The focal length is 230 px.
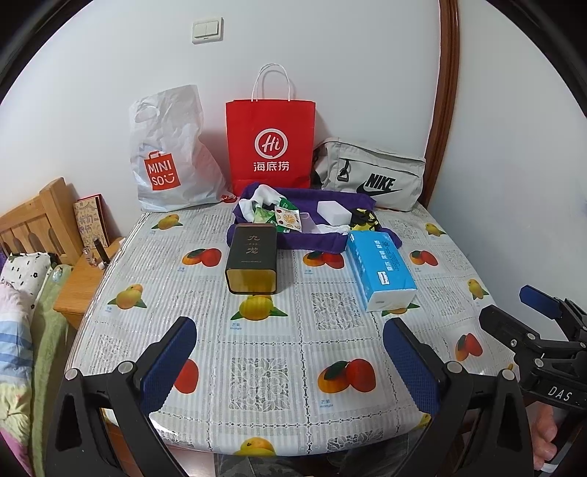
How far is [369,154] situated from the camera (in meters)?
0.57

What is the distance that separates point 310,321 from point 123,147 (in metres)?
0.79

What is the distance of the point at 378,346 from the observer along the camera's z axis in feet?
1.02

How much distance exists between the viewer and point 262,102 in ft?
1.52

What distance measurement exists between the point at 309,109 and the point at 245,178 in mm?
260

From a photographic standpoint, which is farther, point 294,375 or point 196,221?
point 196,221

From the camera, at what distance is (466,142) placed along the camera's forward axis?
0.53 metres

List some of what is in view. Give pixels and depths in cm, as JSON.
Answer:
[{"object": "white Miniso bag", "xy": [169, 154], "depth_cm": 42.8}, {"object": "blue tissue pack", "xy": [381, 268], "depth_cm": 35.6}, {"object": "red paper bag", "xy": [270, 146], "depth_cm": 54.2}, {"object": "dark tin", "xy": [252, 259], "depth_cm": 35.0}, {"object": "grey Nike pouch", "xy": [370, 173], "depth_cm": 57.6}, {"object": "purple cloth", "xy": [311, 240], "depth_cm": 45.4}]

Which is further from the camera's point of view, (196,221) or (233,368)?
(196,221)

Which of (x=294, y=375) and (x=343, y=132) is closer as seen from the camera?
(x=294, y=375)

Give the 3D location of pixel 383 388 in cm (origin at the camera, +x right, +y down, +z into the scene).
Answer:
(13.1, 18.7, 25.6)

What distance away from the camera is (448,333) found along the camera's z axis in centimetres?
31.6

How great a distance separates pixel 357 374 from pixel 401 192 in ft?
1.76

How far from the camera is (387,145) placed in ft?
2.25

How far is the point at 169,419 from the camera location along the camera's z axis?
202mm

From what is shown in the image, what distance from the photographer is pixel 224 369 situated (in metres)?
0.27

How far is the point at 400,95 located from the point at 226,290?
31.40 inches

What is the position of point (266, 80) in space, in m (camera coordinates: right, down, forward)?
(-0.067, -0.507, 0.509)
